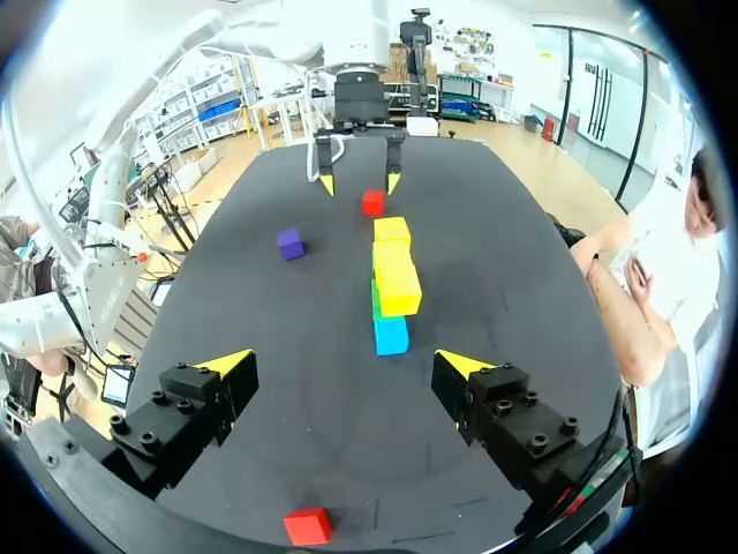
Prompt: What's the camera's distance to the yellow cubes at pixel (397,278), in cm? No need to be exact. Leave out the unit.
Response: 19

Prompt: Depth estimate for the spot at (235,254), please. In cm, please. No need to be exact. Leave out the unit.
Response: 36

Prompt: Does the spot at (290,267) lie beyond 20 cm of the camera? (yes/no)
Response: Yes

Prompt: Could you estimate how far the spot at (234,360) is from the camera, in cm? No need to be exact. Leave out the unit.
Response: 9

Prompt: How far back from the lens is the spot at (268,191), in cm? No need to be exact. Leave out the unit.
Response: 48

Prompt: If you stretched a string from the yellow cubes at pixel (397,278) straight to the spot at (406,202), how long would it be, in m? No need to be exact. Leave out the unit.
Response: 0.25

